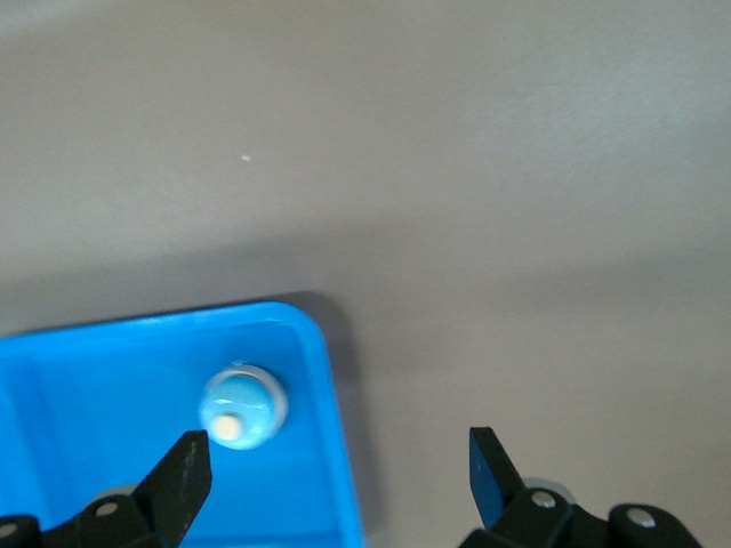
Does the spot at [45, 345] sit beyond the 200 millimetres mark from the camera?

Yes.

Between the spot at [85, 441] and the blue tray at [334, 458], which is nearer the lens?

The blue tray at [334, 458] is closer.

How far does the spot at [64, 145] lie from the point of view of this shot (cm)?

It's roughly 34.5 centimetres from the lens.

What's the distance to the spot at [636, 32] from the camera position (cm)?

Roughly 27.8 centimetres.

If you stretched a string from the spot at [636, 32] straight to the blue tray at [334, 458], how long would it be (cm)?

Somewhere around 35.5 centimetres.

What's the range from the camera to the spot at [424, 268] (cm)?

Around 32.4 centimetres.

